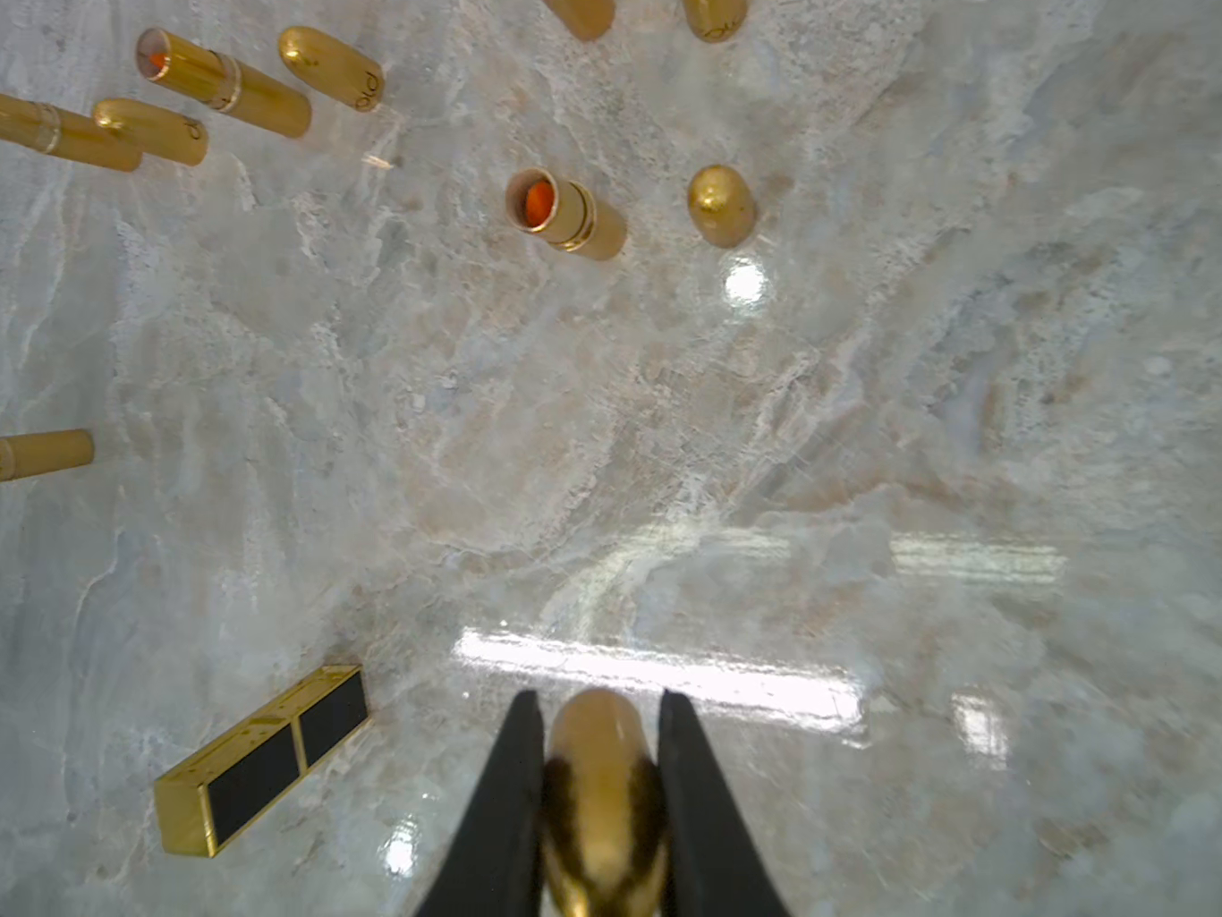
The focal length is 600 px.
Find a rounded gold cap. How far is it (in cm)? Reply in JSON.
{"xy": [722, 203], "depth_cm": 16.8}
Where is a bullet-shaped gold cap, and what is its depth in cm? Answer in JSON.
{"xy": [322, 61], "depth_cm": 21.6}
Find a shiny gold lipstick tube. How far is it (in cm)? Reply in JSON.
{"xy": [173, 61], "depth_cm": 20.3}
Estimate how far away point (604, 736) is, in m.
0.082
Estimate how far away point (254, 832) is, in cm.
28.8
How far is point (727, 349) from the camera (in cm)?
20.6
